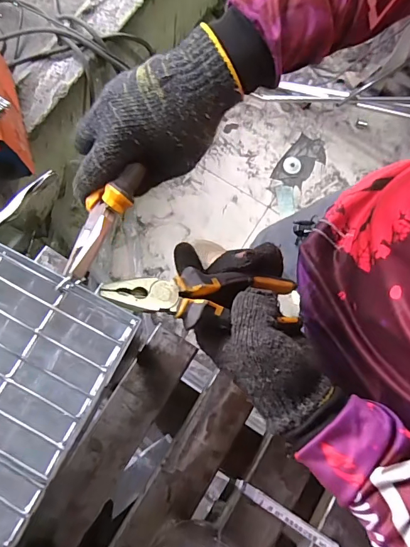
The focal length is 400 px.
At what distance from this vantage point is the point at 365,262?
1.218 feet

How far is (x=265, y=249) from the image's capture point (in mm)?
362

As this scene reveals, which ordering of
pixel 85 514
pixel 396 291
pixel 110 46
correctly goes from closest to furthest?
pixel 396 291
pixel 85 514
pixel 110 46

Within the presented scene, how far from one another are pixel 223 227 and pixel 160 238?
22.4 cm

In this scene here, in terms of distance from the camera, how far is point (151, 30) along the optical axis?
1.237 meters

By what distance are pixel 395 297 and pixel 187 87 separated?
22.2 centimetres

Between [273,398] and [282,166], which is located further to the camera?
[282,166]

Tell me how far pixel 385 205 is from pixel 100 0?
109.3 centimetres

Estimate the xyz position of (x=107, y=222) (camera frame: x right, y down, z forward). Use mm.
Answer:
(-77, -41, 312)

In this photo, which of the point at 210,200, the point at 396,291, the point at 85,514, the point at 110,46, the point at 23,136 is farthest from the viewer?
the point at 210,200

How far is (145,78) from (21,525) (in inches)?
12.43

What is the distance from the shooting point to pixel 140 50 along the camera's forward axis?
4.028 feet

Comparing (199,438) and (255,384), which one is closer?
(255,384)

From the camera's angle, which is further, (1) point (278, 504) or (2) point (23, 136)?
(2) point (23, 136)

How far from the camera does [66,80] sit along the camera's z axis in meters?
1.009

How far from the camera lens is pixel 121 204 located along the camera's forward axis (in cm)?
31.2

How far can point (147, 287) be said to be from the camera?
1.047 feet

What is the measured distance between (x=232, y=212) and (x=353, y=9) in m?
1.095

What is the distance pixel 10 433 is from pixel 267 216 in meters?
1.198

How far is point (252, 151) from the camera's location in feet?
4.660

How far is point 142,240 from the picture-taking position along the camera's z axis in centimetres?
130.5

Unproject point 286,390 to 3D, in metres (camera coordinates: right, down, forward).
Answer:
(0.061, 0.087, 0.316)

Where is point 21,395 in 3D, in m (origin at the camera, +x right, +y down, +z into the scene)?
(-0.123, 0.081, 0.269)
